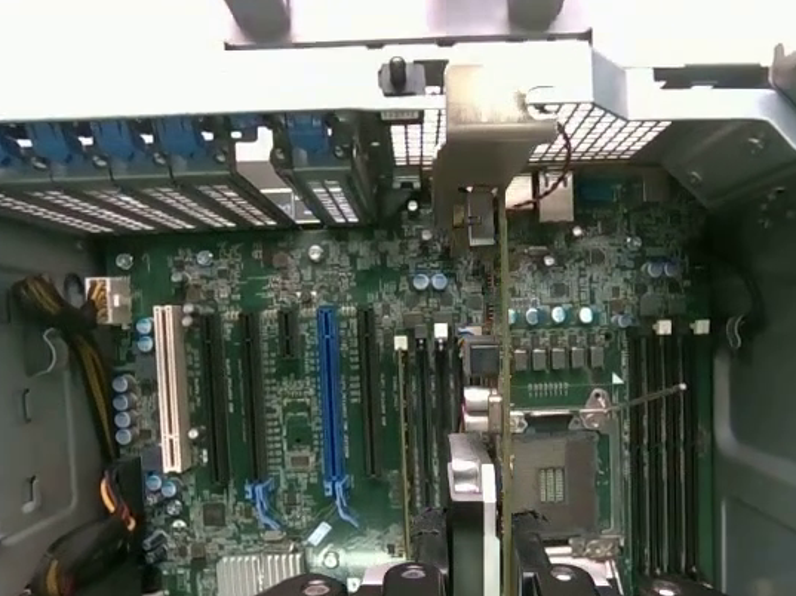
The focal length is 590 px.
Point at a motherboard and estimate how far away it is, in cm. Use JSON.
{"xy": [303, 369], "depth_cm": 30.9}
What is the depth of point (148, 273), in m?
0.30
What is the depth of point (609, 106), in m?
0.17
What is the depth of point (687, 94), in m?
0.18
